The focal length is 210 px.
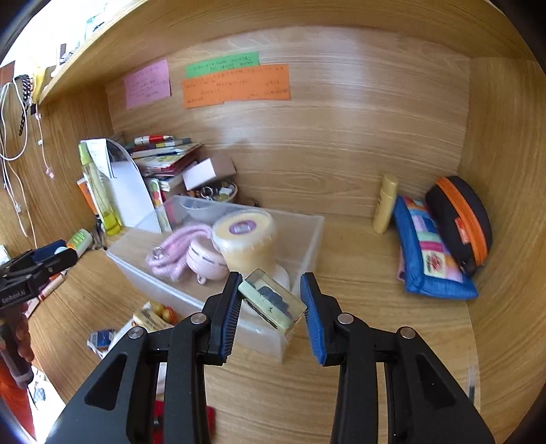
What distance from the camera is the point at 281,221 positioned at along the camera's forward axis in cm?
28.1

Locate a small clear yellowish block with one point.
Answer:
(273, 304)

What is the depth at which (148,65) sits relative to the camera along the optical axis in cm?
29.0

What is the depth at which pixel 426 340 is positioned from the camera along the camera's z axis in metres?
0.176

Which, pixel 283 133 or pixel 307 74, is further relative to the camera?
pixel 283 133

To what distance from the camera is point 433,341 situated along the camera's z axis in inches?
6.73

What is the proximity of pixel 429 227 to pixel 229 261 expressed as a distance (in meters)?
0.271

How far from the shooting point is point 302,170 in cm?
36.4

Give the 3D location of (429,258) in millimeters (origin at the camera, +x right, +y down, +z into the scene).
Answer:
(195, 38, 203)

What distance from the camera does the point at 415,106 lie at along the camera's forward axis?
0.766 ft

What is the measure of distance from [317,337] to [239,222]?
0.171m

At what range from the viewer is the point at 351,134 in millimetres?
301

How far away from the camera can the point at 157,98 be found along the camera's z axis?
33.8 centimetres

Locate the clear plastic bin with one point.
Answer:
(177,294)

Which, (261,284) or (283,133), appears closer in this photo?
(261,284)

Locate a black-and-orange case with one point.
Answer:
[461, 222]

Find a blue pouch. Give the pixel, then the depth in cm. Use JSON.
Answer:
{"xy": [430, 260], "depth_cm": 20.1}

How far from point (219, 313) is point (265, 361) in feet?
0.509

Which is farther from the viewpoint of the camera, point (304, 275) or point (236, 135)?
point (236, 135)

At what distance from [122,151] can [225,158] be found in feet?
0.624

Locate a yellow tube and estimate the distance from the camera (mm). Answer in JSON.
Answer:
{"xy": [384, 205], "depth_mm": 303}

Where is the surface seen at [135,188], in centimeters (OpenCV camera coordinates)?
(-24.8, -7.3, 33.1)
